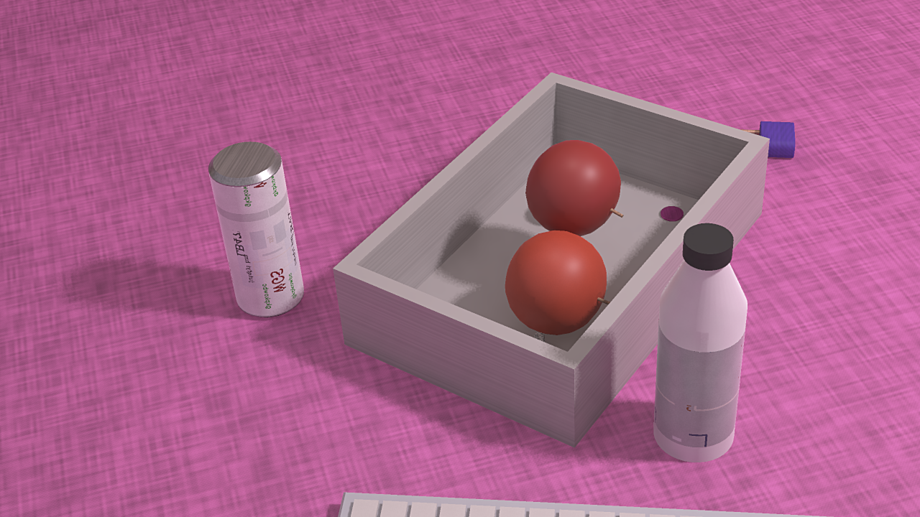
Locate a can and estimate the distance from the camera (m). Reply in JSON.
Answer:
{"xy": [257, 228], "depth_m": 0.988}

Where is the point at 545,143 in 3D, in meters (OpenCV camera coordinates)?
(0.074, -0.099, 1.166)

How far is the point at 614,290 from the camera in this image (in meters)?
1.046

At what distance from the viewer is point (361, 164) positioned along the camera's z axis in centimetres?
119.8

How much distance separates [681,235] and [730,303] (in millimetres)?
152

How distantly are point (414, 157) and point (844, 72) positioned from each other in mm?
413

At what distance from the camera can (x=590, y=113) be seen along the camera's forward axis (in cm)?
114.1

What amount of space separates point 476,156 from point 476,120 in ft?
0.581

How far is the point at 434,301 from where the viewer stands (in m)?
0.939

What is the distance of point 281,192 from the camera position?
98.8 centimetres

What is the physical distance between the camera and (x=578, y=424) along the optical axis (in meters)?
0.920

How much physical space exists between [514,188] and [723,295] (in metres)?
0.344

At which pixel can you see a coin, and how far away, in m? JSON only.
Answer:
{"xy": [671, 213], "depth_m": 1.111}

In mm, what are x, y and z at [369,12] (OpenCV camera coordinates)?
(-93, -255, 1405)

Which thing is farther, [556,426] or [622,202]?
[622,202]

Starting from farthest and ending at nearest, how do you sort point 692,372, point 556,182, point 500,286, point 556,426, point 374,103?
point 374,103 > point 500,286 > point 556,182 > point 556,426 > point 692,372

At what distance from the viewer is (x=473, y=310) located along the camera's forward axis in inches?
40.83

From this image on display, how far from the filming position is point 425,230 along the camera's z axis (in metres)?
1.041

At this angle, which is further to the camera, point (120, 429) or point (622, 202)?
point (622, 202)
